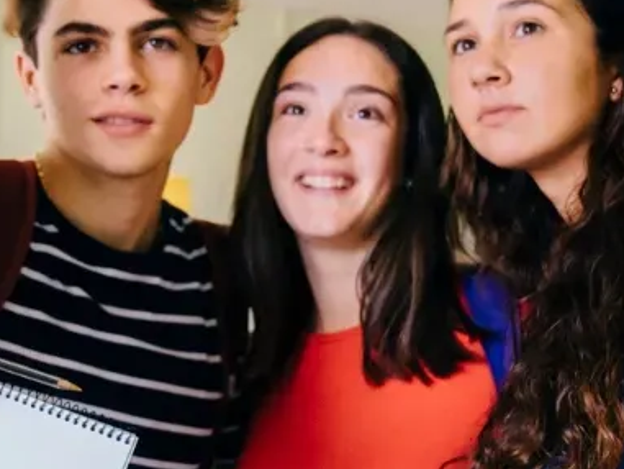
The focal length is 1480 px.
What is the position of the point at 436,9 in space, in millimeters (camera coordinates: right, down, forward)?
(628, -1144, 7547)

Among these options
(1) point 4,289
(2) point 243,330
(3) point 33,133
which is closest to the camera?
(1) point 4,289

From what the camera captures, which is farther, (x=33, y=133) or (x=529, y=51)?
(x=33, y=133)

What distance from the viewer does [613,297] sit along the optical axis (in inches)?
58.2

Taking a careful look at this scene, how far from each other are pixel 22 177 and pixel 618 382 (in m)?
0.62

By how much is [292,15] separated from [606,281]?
6197 mm

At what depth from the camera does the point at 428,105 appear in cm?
184

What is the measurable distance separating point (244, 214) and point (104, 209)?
0.33 m

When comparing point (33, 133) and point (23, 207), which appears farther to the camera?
point (33, 133)

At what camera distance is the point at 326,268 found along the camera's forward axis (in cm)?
182

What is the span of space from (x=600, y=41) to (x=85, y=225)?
23.0 inches

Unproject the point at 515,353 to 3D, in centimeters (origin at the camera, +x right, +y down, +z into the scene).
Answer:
(23, 13, 170)

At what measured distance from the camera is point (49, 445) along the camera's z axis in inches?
44.7

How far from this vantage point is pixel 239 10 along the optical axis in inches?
63.8

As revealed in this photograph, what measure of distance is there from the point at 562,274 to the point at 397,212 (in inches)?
12.5

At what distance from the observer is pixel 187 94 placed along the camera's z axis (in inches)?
61.1

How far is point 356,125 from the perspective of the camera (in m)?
1.79

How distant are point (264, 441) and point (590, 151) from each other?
0.51 metres

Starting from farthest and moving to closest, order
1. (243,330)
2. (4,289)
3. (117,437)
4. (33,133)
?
1. (33,133)
2. (243,330)
3. (4,289)
4. (117,437)

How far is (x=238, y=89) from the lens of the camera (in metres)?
7.24

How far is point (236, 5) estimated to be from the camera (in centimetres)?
160

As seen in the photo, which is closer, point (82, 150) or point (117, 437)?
point (117, 437)

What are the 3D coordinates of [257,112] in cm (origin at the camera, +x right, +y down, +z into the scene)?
(-7, -15, 186)
